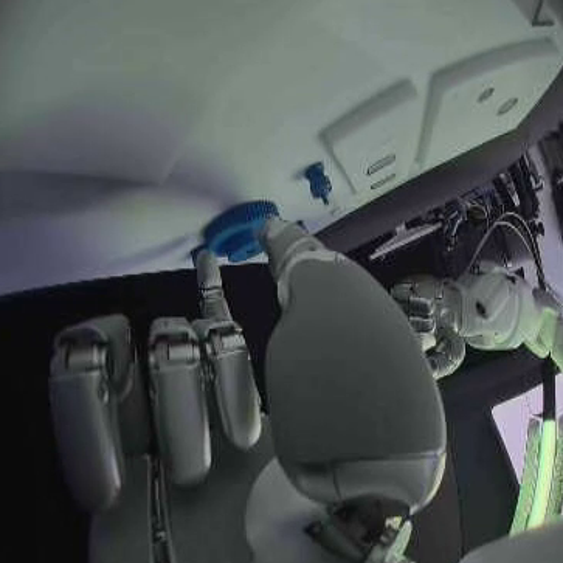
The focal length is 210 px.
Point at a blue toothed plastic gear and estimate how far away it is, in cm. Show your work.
Pixel: (233, 234)
Opposite edges: (225, 255), (251, 202)
Apparent span = √((251 − 225)² + (255 − 202)²) = 59 px
Real span ≈ 3.9 cm
Depth = focal length × real span ÷ apparent span = 210 × 3.9 ÷ 59 = 13.9 cm
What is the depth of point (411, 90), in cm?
6.7
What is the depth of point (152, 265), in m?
0.164
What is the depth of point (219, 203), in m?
0.123
